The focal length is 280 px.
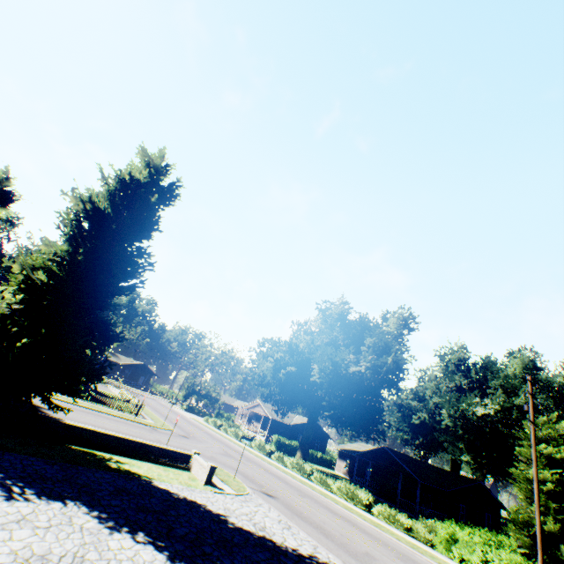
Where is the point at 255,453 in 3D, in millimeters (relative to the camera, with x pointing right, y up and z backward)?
(-3214, -20495, -33719)

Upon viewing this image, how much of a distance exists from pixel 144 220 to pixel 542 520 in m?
37.7

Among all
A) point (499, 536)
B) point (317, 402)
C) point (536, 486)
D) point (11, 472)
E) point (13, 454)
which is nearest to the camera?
point (11, 472)

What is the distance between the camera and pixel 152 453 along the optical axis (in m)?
16.0

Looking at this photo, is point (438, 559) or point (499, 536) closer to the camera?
point (438, 559)

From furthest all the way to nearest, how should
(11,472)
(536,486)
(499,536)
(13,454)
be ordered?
(499,536) > (536,486) > (13,454) > (11,472)

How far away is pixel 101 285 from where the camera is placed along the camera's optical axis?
13.4 m

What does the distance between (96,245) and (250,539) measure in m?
14.2

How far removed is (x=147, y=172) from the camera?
1559 centimetres

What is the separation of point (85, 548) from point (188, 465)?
11.3m

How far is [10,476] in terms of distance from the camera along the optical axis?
29.0ft

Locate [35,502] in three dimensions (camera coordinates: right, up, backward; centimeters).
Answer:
(-696, -623, -796)

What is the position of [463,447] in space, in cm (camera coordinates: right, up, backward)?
(2761, -2507, -4278)

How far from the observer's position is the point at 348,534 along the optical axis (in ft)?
51.6

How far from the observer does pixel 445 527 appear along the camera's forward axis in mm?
19125

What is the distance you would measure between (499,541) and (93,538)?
1201 inches

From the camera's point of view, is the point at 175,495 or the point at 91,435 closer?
the point at 175,495

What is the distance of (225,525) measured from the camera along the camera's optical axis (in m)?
11.0

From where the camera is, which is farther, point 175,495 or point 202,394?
point 202,394

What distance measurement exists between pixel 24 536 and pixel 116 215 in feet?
41.2

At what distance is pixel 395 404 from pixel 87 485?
60035 millimetres

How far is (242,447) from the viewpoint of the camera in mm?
35188

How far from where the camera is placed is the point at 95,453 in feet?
45.2
